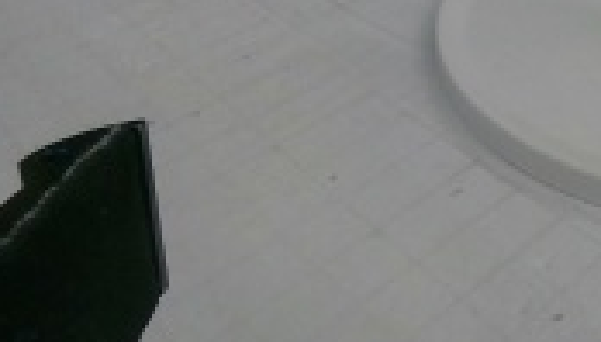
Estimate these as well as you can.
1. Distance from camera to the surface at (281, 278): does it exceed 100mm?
Yes
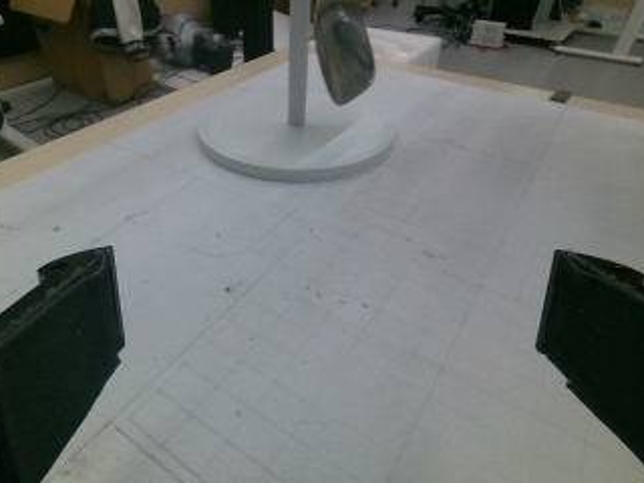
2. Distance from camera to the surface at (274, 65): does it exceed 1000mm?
No
